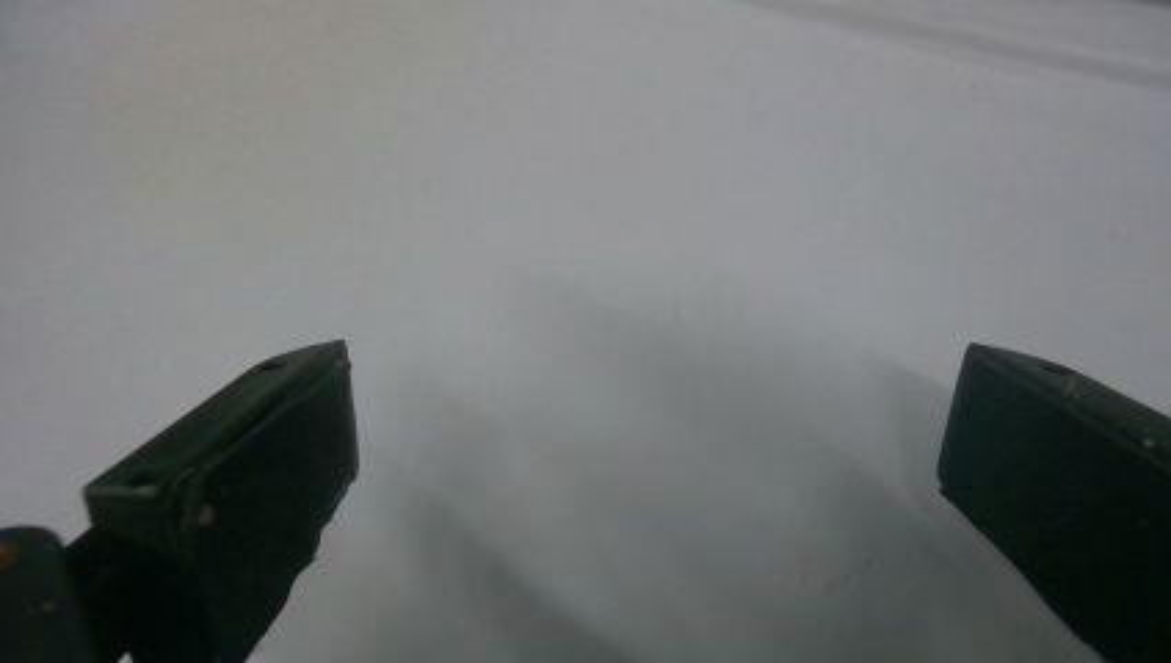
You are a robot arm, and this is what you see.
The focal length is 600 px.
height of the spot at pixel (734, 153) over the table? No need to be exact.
It's 0 cm up.
